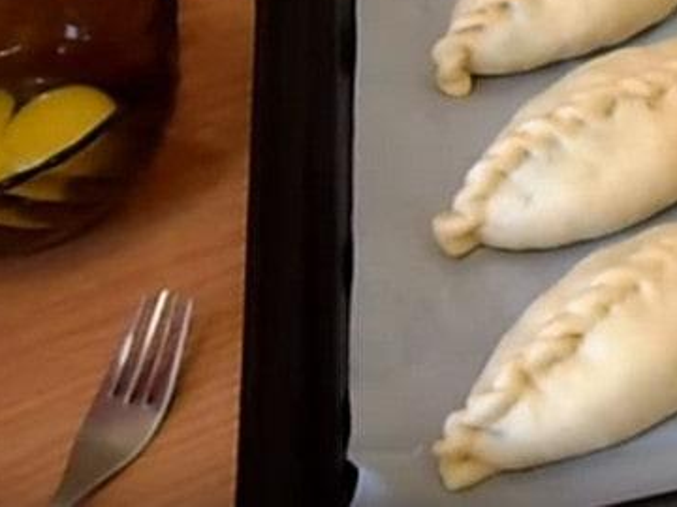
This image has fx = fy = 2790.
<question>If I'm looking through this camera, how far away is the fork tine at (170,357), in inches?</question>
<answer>36.2 inches</answer>
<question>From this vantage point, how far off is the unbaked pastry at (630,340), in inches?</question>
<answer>34.4 inches</answer>
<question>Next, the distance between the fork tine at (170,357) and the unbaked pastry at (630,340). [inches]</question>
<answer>6.2 inches</answer>
